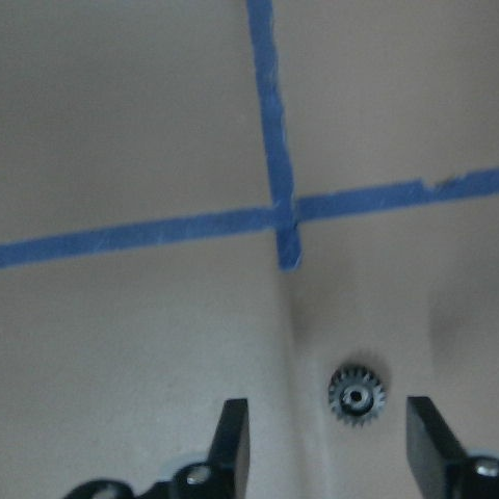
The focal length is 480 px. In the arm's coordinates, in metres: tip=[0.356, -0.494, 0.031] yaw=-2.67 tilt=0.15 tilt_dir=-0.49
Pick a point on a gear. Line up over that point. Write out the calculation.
Gear: at (357, 395)
Going straight down, the gripper lands at: (328, 394)
Gap right in the picture ≈ 0.011 m
Gap up in the picture ≈ 0.000 m
Picture right, in the arm's axes = (cos(yaw), sin(yaw)) = (cos(-2.67), sin(-2.67)) = (-0.891, -0.454)
Picture up, in the arm's axes = (-sin(yaw), cos(yaw)) = (0.454, -0.891)
Move = gap right × picture right + gap up × picture up = 0.011 × (-0.891, -0.454) + 0.000 × (0.454, -0.891) = (-0.010, -0.005) m
New position = tip + move = (0.356, -0.494) + (-0.010, -0.005) = (0.346, -0.499) m
Length of the move = √((-0.010)² + (-0.005)²) = 0.011 m
Lined up already (within 0.02 m)? 0.011 < 0.02, so yes
